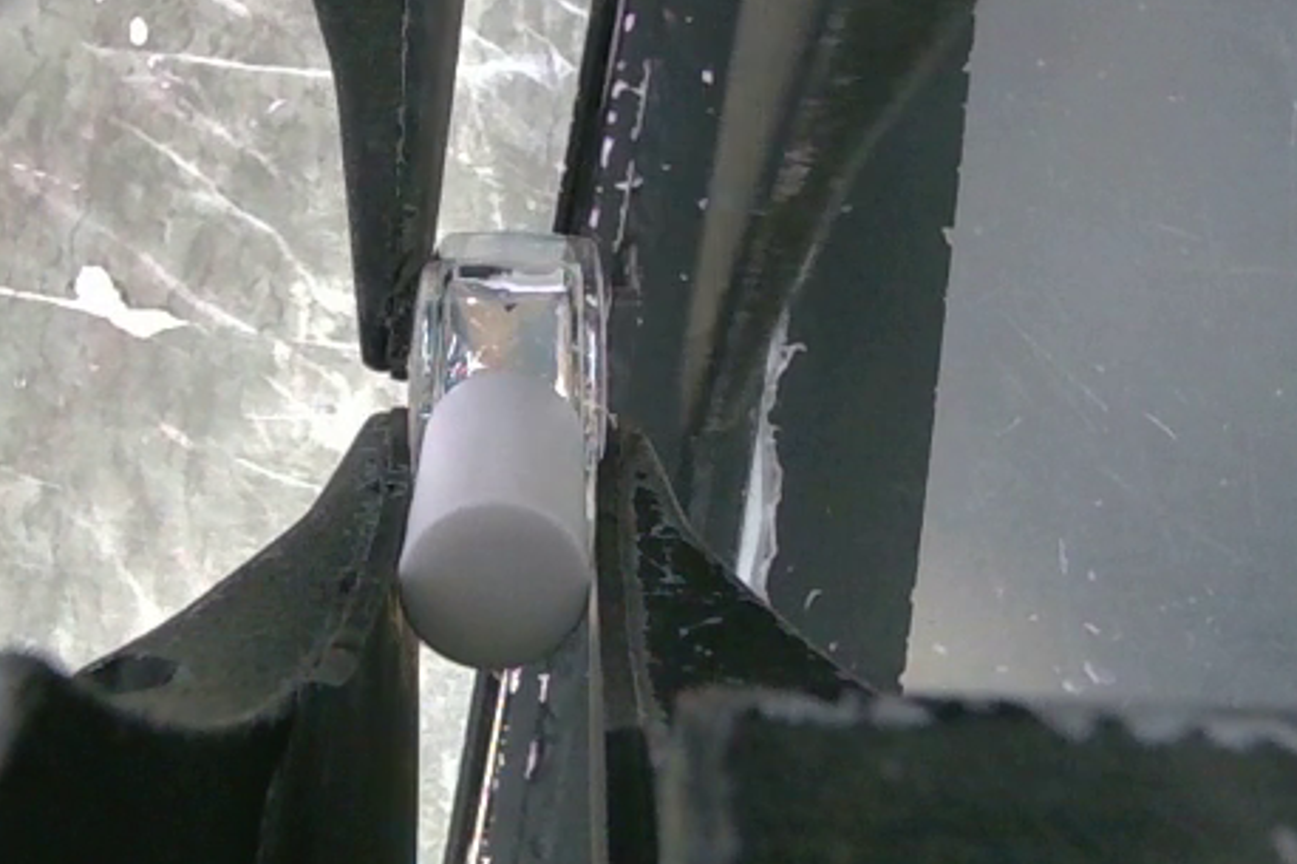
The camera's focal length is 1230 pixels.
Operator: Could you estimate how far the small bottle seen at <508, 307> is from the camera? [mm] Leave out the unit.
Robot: 131
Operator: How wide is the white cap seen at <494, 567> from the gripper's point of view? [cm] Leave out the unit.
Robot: 1.5
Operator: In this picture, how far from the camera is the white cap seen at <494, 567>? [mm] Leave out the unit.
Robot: 96
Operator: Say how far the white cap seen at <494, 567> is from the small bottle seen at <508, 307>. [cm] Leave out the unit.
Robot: 4.1
